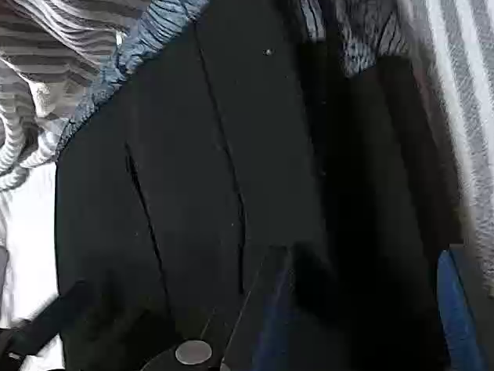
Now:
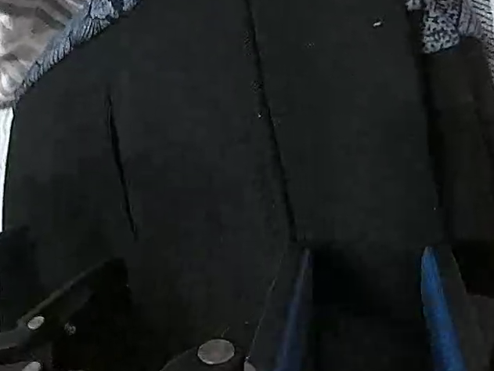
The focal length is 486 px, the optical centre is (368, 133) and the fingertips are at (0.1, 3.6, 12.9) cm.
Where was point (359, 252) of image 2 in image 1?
[319, 251]
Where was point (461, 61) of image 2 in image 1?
[378, 78]
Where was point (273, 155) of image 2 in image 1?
[232, 180]
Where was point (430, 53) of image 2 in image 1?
[350, 76]
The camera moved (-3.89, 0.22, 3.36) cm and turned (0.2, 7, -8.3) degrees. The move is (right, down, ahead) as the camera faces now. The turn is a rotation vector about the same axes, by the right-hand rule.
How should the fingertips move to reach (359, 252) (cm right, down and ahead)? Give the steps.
Same point in image 1: (319, 251)
Lens distortion: small
With the camera's turn undone = (319, 251) rotated by (-0.2, -7, 8.3) degrees = (241, 243)
Disparity in x = 241 - 359 = -118 px
Pixels from centre = 241 - 368 = -127 px
Depth = (focal length · move right - pixels from centre · move ahead) / disparity = (486 · (-3.89) - (-127) · 3.36) / (-118) = (-1890.54 - (-426.72)) / (-118) = -1463.82 / (-118) = 12.4 cm
Right of the camera = (x - centre x) · depth / focal length = (359 - 368) · 12.4 / 486 = -0.2 cm
Down from the camera = (y - centre y) · depth / focal length = (252 - 133) · 12.4 / 486 = 3.0 cm
From the fingertips = (right, down, depth) - fingertips = (-0.2, 3.0, 12.4) - (0.1, 3.6, 12.9) = (-0.3, -0.6, -0.5) cm
Is that point where the fingertips would close? yes
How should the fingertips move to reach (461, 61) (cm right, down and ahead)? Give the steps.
Same point in image 1: (378, 78)
Lens distortion: small
With the camera's turn undone = (378, 78) rotated by (-0.2, -7, 8.3) degrees = (326, 77)
Disparity in x = 326 - 461 = -135 px
Pixels from centre = 326 - 368 = -42 px
Depth = (focal length · move right - pixels from centre · move ahead) / disparity = (486 · (-3.89) - (-42) · 3.36) / (-135) = (-1890.54 - (-141.12)) / (-135) = -1749.42 / (-135) = 13.0 cm
Right of the camera = (x - centre x) · depth / focal length = (461 - 368) · 13.0 / 486 = 2.5 cm
Down from the camera = (y - centre y) · depth / focal length = (61 - 133) · 13.0 / 486 = -1.9 cm
From the fingertips = (right, down, depth) - fingertips = (2.5, -1.9, 13.0) - (0.1, 3.6, 12.9) = (2.4, -5.5, 0.1) cm
Is that point where the fingertips would close? no
